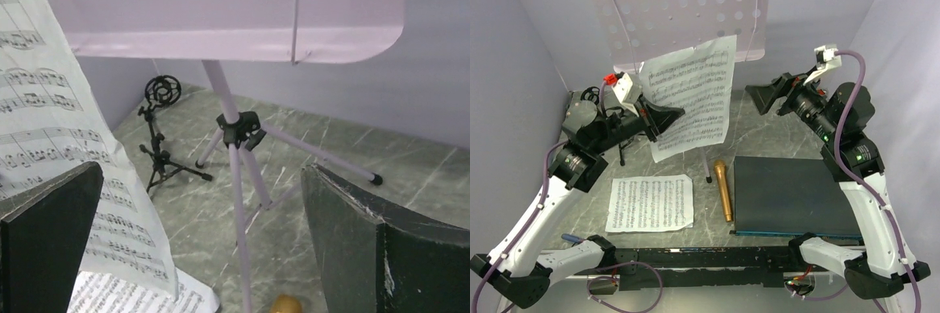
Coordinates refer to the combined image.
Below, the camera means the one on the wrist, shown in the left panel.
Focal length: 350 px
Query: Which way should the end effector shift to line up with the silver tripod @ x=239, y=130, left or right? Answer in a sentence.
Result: The lateral correction needed for the silver tripod @ x=239, y=130 is to the right.
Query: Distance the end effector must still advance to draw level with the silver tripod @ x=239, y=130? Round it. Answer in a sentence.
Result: The forward offset of the silver tripod @ x=239, y=130 from the gripper's fingertips along the gripper's pointing direction is 9 in.
